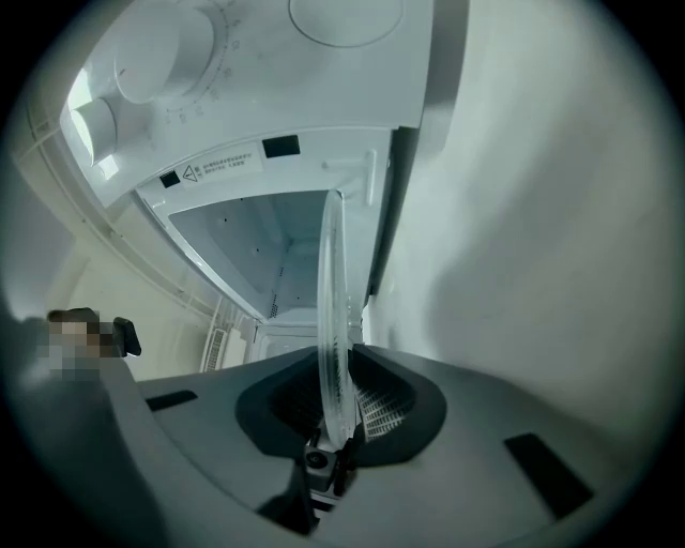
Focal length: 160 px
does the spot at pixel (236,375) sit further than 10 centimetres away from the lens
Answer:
No.
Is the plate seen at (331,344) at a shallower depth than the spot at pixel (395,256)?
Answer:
Yes.
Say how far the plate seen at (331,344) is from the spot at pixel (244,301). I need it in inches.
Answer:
About 9.4 inches.
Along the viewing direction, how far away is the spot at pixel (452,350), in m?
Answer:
About 0.074 metres.
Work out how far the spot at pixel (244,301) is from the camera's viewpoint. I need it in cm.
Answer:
About 26.1 centimetres.
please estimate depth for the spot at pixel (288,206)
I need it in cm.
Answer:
About 38.7 centimetres.
